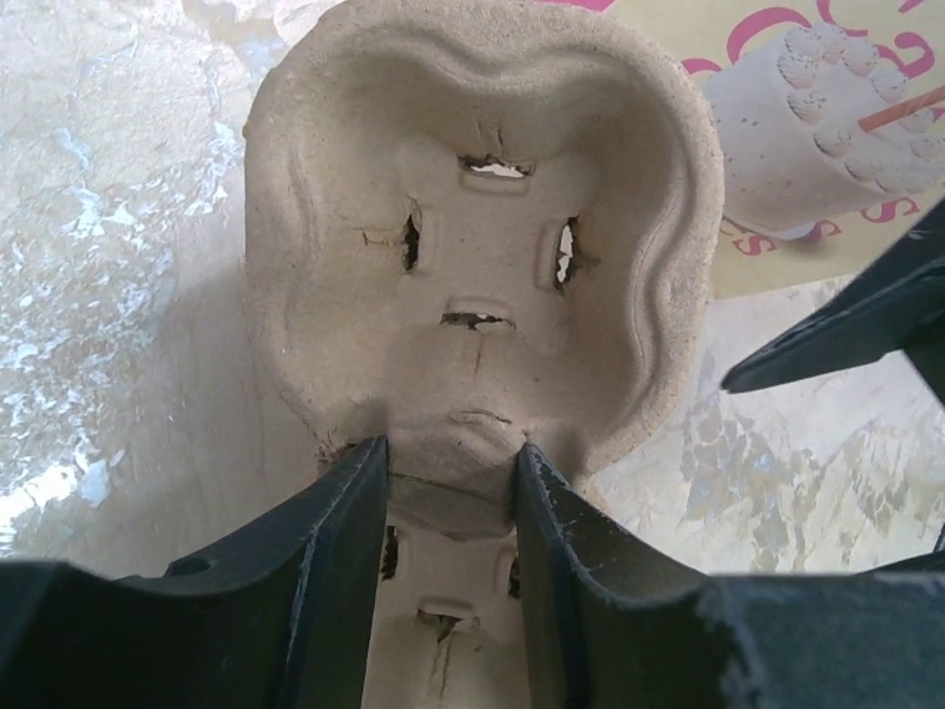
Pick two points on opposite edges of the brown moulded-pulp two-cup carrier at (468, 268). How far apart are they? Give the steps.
Real span ≈ 10.3 cm
Opposite edges: (247, 267), (707, 271)
Apparent span = √((707 - 247)² + (271 - 267)²) = 460 px
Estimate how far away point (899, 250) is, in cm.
17.9
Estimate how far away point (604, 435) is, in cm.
13.8
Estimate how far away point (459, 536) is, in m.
0.155
